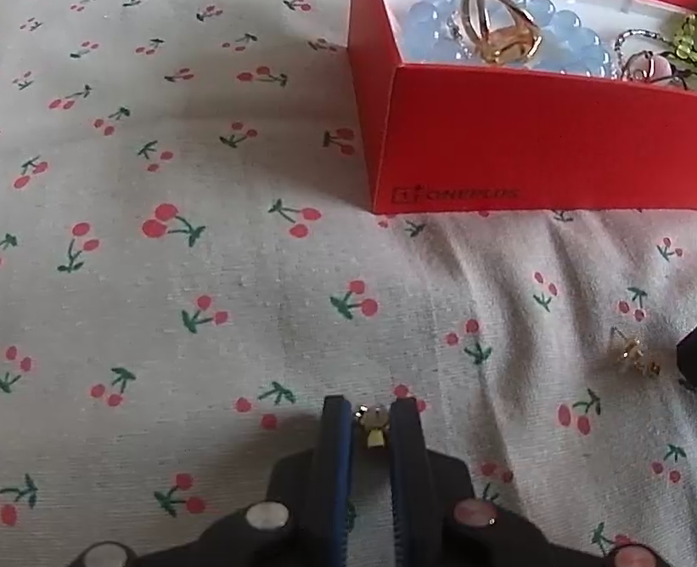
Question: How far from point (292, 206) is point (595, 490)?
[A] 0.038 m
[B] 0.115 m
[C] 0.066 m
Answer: B

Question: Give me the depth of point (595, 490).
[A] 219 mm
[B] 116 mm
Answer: B

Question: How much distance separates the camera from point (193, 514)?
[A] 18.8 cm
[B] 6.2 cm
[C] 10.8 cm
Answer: C

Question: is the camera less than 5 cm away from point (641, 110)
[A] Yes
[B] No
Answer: B

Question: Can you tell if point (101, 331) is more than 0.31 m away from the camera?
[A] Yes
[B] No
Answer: B

